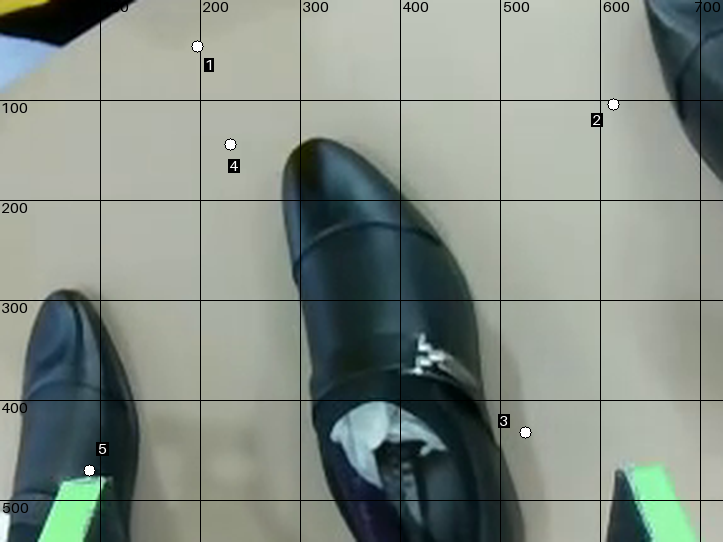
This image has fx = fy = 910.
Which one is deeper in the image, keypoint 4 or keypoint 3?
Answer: keypoint 4
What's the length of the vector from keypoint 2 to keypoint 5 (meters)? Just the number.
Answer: 0.378
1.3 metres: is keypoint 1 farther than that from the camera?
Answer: no
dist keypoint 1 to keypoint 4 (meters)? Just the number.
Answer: 0.075
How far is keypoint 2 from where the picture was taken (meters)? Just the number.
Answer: 0.494
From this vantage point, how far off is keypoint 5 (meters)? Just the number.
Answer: 0.537
